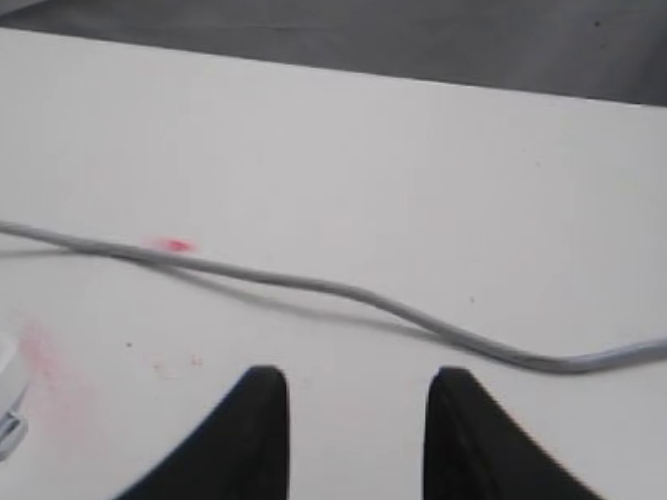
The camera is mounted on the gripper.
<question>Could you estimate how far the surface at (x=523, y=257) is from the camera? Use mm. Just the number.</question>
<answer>479</answer>
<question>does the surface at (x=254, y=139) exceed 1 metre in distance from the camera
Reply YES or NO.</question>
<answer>NO</answer>
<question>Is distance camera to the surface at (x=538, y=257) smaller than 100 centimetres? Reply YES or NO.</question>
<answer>YES</answer>
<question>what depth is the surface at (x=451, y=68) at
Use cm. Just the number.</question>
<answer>123.2</answer>
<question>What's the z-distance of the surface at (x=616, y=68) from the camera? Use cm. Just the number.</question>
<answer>119.0</answer>
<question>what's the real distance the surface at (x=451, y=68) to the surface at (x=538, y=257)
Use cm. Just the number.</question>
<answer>80.5</answer>
